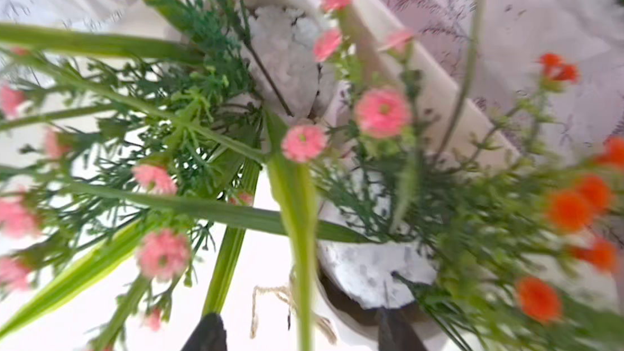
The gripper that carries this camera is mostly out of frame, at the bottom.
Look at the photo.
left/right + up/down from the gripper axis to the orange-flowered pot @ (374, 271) right: 0.031 m, down: 0.038 m
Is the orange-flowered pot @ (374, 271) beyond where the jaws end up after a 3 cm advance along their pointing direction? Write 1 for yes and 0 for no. 1
